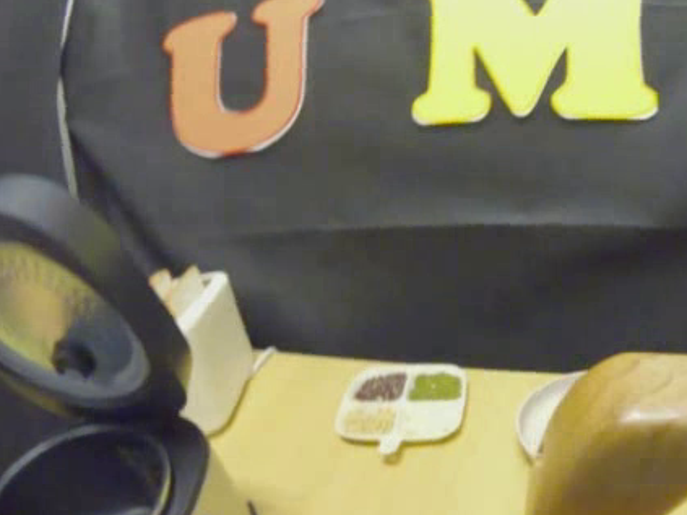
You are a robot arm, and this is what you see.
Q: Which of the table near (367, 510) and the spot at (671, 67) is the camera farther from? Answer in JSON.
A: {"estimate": "spot at (671, 67)"}
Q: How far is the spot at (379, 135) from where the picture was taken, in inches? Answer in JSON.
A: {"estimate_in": 31.4}
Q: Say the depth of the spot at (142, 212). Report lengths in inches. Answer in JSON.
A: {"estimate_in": 37.9}
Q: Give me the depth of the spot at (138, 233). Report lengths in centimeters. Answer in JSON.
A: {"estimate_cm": 99.2}
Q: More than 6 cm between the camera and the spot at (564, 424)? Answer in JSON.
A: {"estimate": true}
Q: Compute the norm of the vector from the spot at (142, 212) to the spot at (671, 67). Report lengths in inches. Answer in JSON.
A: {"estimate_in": 36.9}
